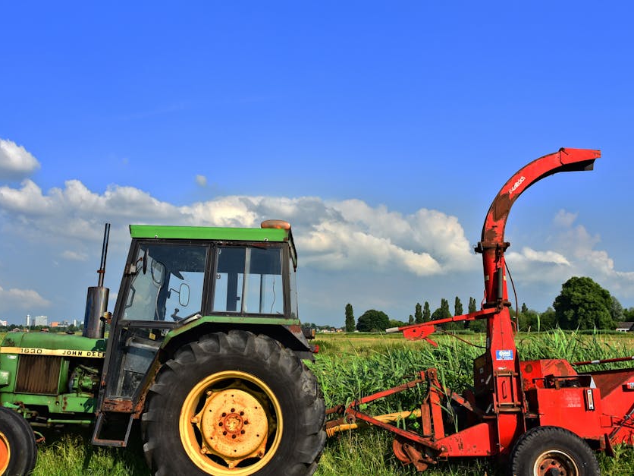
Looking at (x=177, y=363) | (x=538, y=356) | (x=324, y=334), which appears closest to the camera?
(x=177, y=363)

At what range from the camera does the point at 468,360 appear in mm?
7287

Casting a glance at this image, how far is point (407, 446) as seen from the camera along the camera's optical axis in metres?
5.47

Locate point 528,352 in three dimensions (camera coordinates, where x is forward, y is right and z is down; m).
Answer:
(7.62, 2.80, 1.52)

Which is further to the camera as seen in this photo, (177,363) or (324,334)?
(324,334)

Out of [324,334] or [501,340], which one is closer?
[501,340]

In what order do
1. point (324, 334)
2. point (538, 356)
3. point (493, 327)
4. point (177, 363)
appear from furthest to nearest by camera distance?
point (324, 334) > point (538, 356) > point (493, 327) > point (177, 363)

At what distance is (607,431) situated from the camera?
206 inches

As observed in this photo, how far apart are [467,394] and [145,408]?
3.20 metres

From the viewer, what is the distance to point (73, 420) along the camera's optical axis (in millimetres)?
5495

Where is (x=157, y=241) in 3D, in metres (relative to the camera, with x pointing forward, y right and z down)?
(5.26, -1.50, 0.03)

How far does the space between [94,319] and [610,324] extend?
50479 mm

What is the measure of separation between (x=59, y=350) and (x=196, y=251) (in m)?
1.80

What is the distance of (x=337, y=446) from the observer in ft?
20.2

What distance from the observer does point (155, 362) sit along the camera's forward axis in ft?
16.1

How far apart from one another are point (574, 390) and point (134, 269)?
13.6 feet

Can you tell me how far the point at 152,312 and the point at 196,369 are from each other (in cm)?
81

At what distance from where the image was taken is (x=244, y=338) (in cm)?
483

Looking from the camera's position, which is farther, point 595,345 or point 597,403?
point 595,345

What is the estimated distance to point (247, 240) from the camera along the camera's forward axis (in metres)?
5.27

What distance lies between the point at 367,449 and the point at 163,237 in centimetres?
305

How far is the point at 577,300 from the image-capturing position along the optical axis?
45.8 m

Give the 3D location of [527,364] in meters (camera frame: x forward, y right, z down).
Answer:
(5.54, 2.02, 1.22)
